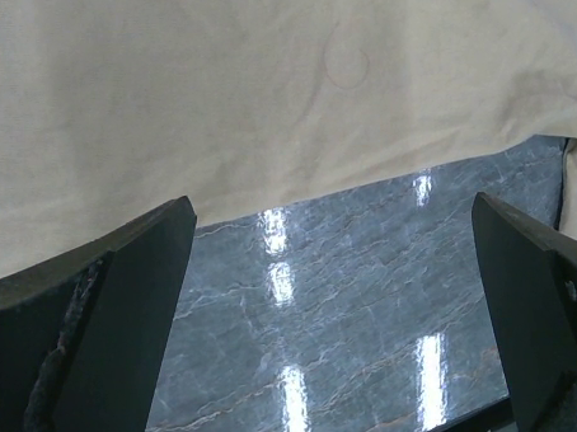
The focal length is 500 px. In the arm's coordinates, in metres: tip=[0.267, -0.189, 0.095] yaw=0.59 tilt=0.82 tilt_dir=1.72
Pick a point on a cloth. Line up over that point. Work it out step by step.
Cloth: at (240, 24)
Going straight down, the gripper lands at: (254, 160)
Offset right in the image ≈ -0.005 m
Offset up in the image ≈ 0.059 m
Image right, in the arm's axes = (cos(yaw), sin(yaw)) = (cos(0.59), sin(0.59)) = (0.831, 0.556)
Image up, in the arm's axes = (-sin(yaw), cos(yaw)) = (-0.556, 0.831)
Move = offset right × image right + offset up × image up = -0.005 × (0.831, 0.556) + 0.059 × (-0.556, 0.831) = (-0.037, 0.046) m
Goal = tip + move = (0.267, -0.189) + (-0.037, 0.046) = (0.230, -0.143) m
Distance to move = √((-0.037)² + 0.046²) = 0.059 m
Already lined up (within 0.02 m)? 0.059 ≥ 0.02, so no
